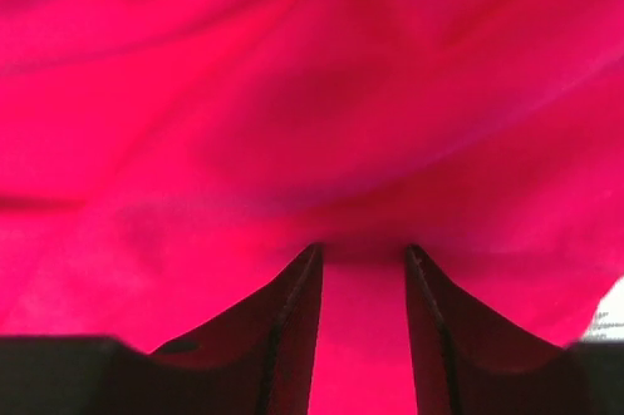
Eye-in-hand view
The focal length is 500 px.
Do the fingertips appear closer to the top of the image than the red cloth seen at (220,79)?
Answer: no
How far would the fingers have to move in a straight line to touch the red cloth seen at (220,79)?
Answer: around 6.4 cm
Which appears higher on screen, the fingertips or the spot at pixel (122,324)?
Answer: the fingertips
